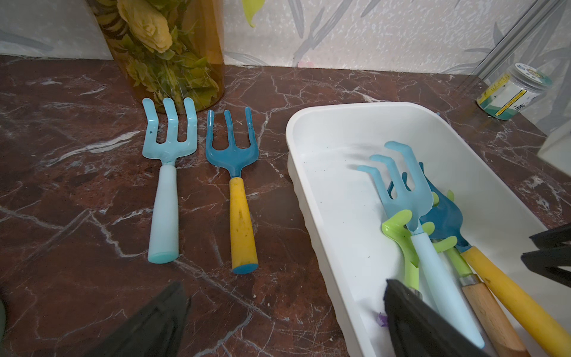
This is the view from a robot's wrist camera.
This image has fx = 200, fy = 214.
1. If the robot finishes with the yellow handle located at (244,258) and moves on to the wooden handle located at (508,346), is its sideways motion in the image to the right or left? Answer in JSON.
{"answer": "right"}
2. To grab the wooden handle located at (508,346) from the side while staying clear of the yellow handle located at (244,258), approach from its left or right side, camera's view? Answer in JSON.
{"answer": "right"}
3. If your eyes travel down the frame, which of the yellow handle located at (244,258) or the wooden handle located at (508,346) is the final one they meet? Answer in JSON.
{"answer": "the wooden handle"}
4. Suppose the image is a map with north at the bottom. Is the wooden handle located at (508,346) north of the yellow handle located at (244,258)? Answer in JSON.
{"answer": "yes"}
